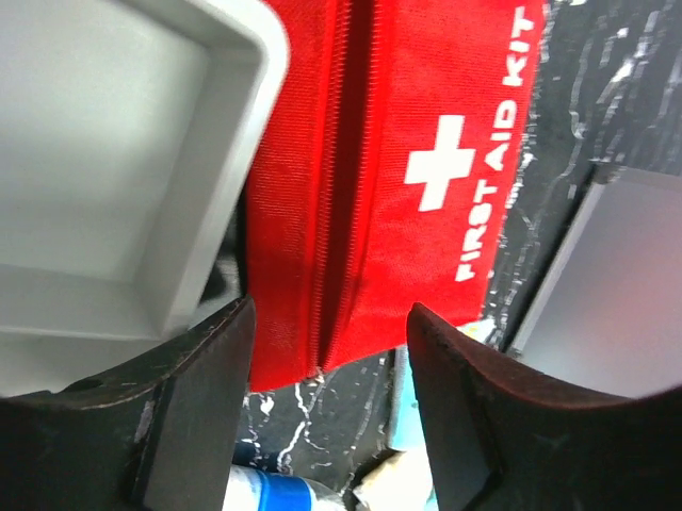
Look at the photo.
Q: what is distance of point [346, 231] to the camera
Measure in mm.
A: 141mm.
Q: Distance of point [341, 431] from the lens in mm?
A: 231mm.
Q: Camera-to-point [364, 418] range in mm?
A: 239mm.
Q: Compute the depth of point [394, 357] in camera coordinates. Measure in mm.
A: 232mm.
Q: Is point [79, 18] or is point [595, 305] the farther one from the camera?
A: Point [595, 305].
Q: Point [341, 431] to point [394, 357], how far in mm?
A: 51mm.
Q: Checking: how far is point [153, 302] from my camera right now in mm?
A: 117mm.
